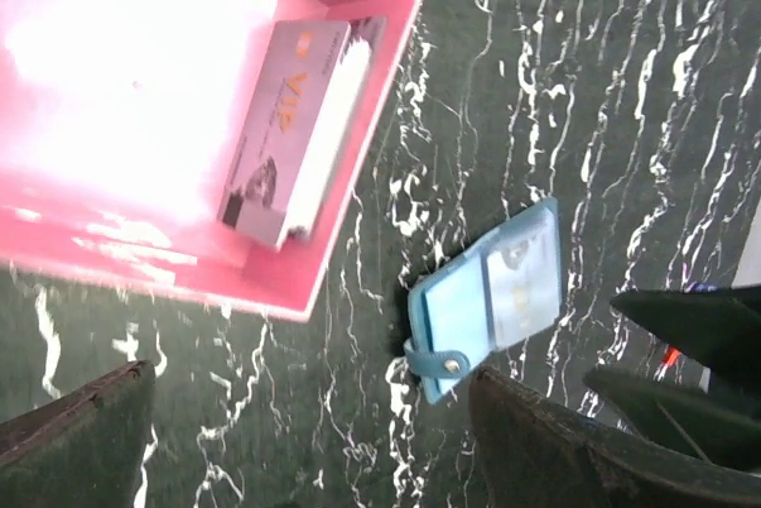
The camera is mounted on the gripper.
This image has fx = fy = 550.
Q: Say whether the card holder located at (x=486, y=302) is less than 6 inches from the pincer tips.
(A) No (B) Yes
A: (A) No
